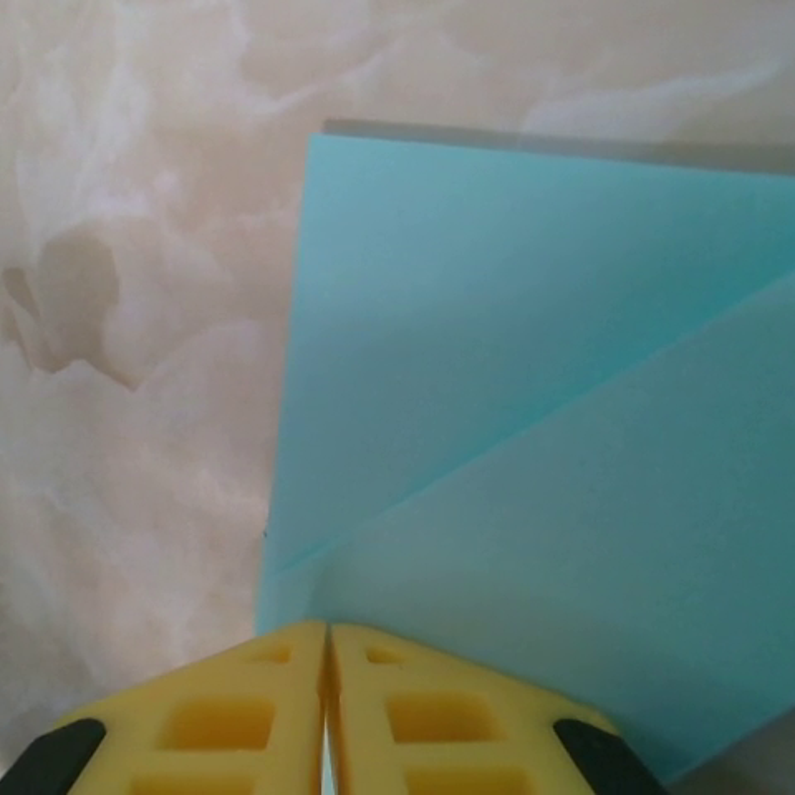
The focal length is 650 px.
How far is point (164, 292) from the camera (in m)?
0.103
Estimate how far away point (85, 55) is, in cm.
10.6
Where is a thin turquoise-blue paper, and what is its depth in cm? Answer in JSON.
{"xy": [568, 456], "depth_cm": 6.6}
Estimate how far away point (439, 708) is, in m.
0.071
